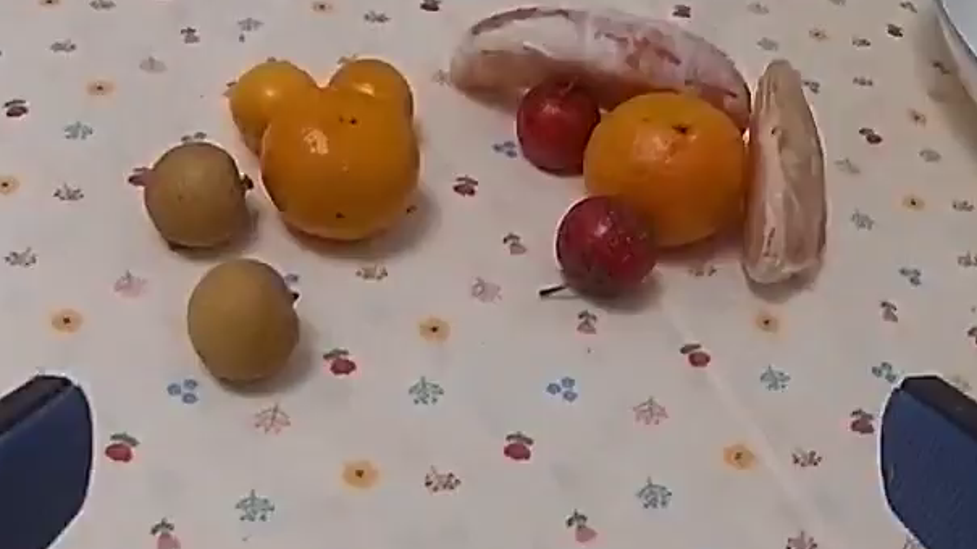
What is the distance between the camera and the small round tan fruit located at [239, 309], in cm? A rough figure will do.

Around 26cm.

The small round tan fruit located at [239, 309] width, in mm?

Around 25mm.

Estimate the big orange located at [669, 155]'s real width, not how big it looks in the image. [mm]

Around 43mm.

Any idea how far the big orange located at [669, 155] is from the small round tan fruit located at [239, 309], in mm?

Around 117mm.

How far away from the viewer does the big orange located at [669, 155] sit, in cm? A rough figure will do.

Around 31cm.

